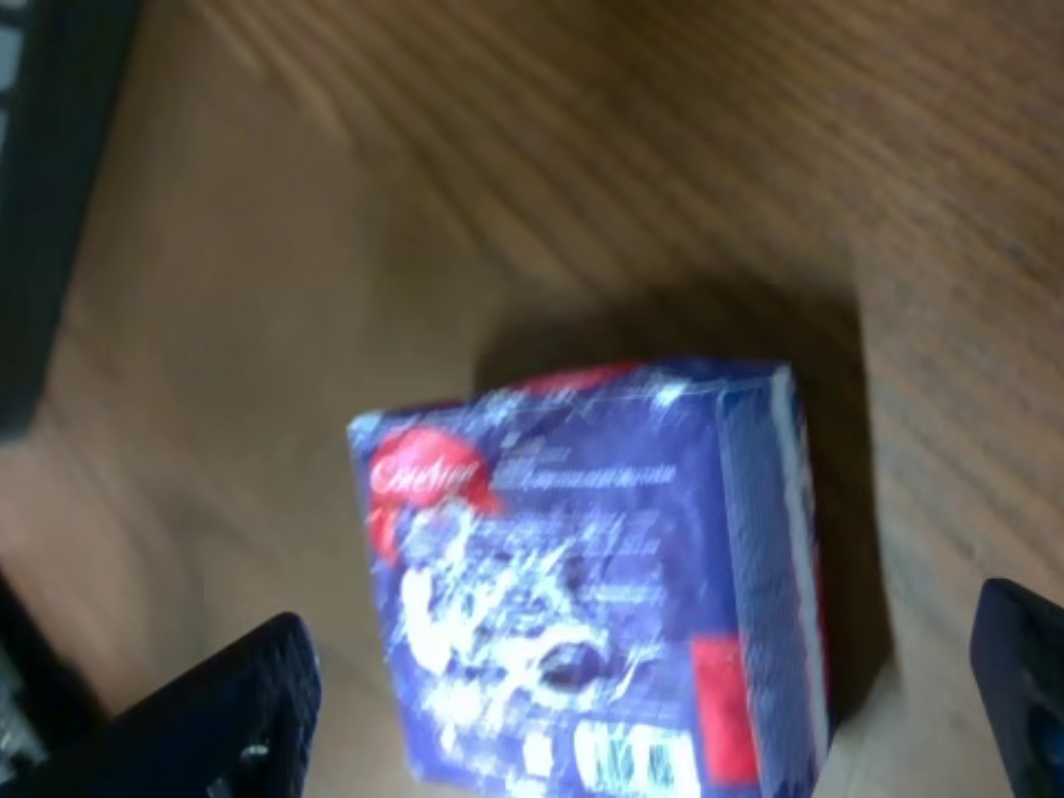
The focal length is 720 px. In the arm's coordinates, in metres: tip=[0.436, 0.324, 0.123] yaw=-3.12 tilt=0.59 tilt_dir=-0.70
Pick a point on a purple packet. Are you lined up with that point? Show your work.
Purple packet: at (588, 502)
Spot straight below the gripper: (797, 517)
Gap right in the image ≈ -0.045 m
Gap up in the image ≈ 0.005 m
Image right, in the arm's axes = (cos(yaw), sin(yaw)) = (cos(-3.12), sin(-3.12)) = (-1.000, -0.022)
Image up, in the arm's axes = (-sin(yaw), cos(yaw)) = (0.022, -1.000)
Move = gap right · image right + gap up · image up = -0.045 · (-1.000, -0.022) + 0.005 · (0.022, -1.000) = (0.045, -0.004) m
Target = tip + move = (0.436, 0.324) + (0.045, -0.004) = (0.481, 0.320) m
Length of the move = √(0.045² + (-0.004)²) = 0.045 m
Lined up (within 0.02 m)? 0.045 ≥ 0.02, so no
